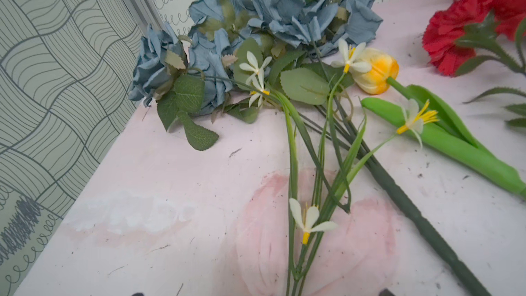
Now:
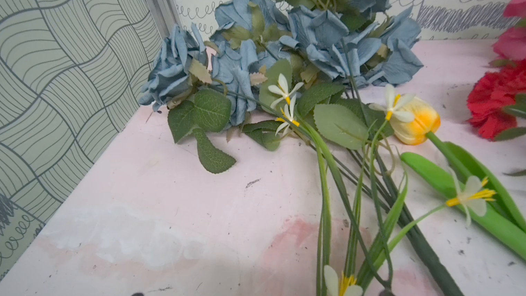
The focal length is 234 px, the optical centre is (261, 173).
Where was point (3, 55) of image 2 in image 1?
[14, 79]
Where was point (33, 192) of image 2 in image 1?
[54, 195]
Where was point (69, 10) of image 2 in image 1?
[65, 33]
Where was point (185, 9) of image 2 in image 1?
[169, 17]
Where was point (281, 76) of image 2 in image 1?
[249, 53]
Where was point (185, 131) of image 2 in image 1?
[172, 118]
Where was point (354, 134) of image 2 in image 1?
[317, 91]
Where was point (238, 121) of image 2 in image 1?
[218, 102]
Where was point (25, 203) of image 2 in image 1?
[49, 204]
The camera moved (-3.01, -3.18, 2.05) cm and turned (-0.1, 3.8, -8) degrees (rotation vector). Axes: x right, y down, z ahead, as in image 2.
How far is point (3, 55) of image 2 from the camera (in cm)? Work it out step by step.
Same point in image 1: (14, 79)
Lens distortion: small, but non-square pixels can throw off triangulation
Depth ≈ 21.3 cm
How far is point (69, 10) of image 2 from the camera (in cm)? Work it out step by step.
Same point in image 1: (65, 33)
Lens distortion: small, but non-square pixels can throw off triangulation
Depth ≈ 26.6 cm
